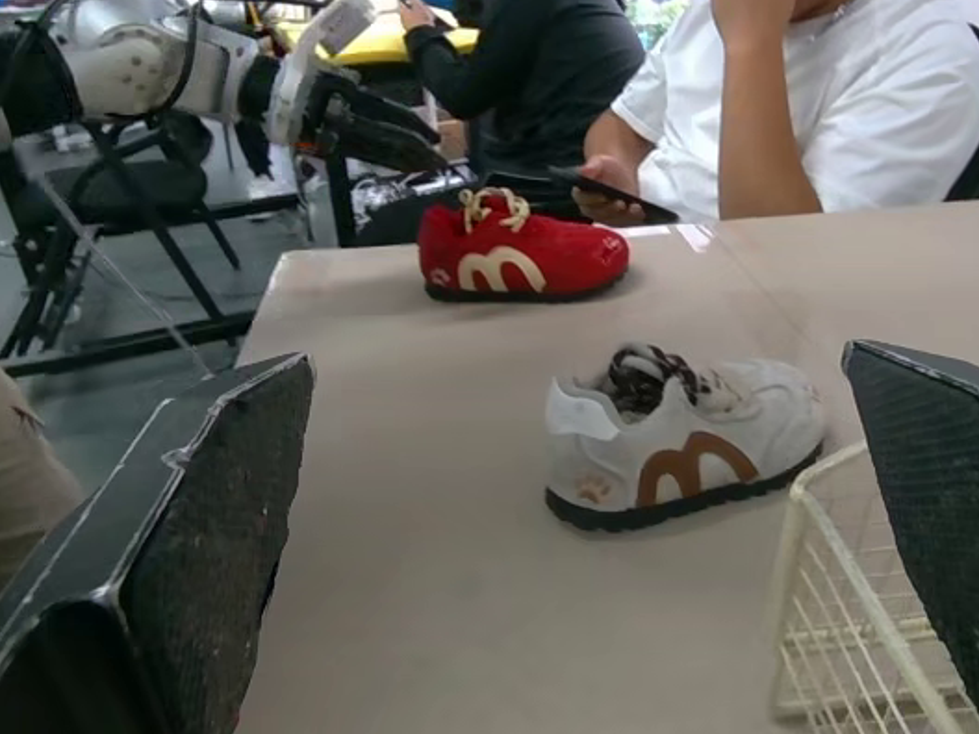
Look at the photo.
the white shoe range from camera (millimeters) ... 316
the white shoe end-to-end length (millimeters) ... 128
width of the white shoe in scene (millimeters) ... 69
